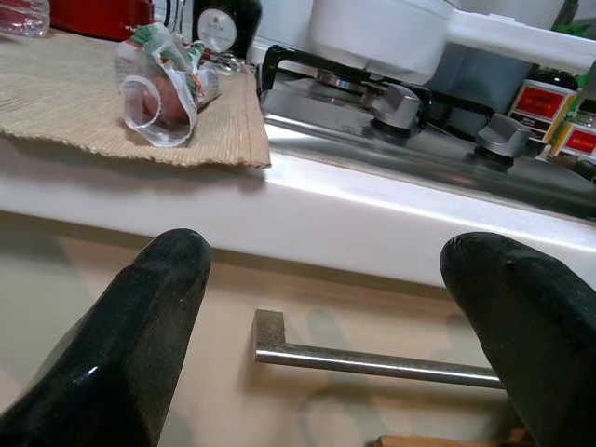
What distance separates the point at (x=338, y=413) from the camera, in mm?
The point at (x=338, y=413) sits about 257 millimeters away.
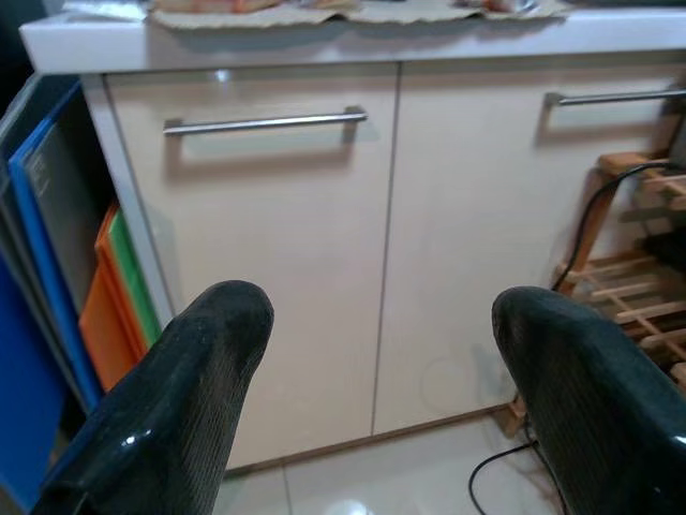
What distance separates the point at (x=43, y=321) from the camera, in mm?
The point at (x=43, y=321) sits about 412 millimeters away.
